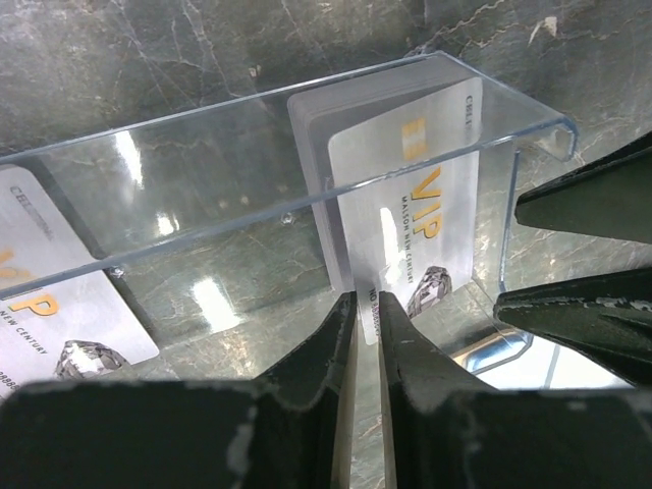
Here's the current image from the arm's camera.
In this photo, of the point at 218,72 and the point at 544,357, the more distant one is the point at 544,357.
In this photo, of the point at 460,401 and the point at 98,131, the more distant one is the point at 98,131.
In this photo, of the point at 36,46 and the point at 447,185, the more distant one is the point at 447,185.
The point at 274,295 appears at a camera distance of one hundred ninety millimetres.
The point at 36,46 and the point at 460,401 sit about one hundred thirty-three millimetres from each other.
